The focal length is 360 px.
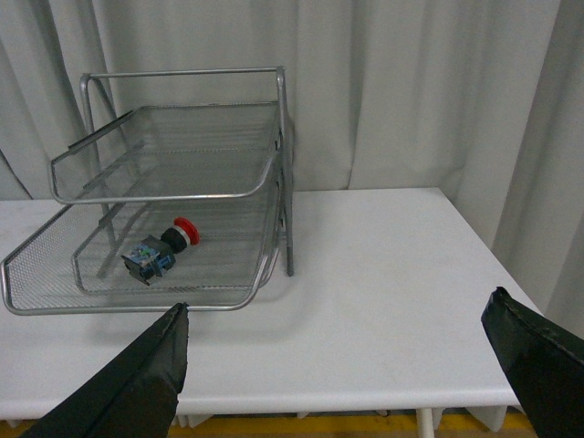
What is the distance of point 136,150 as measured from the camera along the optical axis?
2.179 feet

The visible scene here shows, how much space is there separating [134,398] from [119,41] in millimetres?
656

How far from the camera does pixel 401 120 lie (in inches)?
26.90

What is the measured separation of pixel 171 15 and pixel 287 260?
1.414 feet

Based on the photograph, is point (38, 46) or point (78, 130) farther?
point (78, 130)

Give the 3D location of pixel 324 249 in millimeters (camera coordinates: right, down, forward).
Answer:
(52, 43, 595)

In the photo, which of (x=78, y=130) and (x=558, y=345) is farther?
(x=78, y=130)

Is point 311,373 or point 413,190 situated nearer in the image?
point 311,373

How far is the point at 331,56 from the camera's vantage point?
0.619 m

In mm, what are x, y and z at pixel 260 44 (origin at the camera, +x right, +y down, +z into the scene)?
(-53, -301, 607)

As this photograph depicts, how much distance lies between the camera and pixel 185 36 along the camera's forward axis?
1.934 feet

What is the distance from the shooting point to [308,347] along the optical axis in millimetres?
424

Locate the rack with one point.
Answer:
(164, 196)

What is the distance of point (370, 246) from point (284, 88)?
28.3 cm

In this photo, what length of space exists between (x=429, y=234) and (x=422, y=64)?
0.971 ft

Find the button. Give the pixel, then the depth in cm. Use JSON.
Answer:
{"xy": [158, 248], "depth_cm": 38.4}

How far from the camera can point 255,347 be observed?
1.395ft

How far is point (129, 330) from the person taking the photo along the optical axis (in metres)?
0.452

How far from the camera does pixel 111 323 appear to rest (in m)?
0.462
